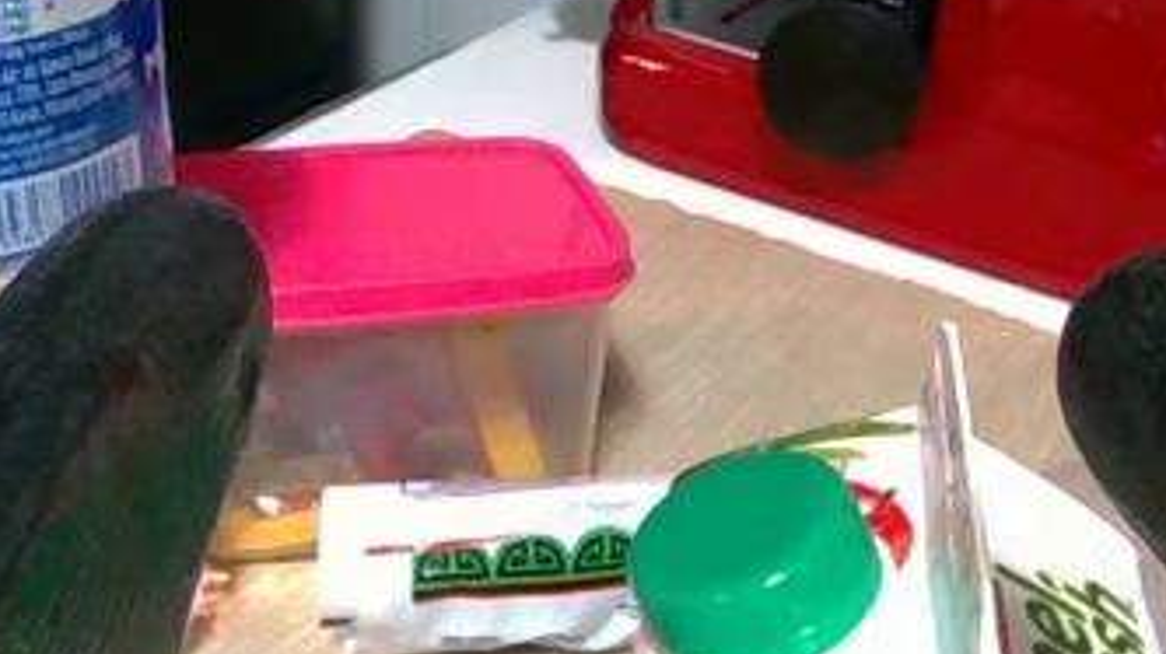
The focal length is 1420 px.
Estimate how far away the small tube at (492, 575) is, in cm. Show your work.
True size ≈ 3.0 cm
Edges: (491, 482), (493, 650)
Size in pixels = √((493 − 491)² + (650 − 482)²) = 168 px
Depth = focal length × true size ÷ size in pixels = 1420 × 3.0 ÷ 168 = 25.4 cm
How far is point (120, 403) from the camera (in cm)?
7.2
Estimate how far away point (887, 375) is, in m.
0.37
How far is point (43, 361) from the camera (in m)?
0.07
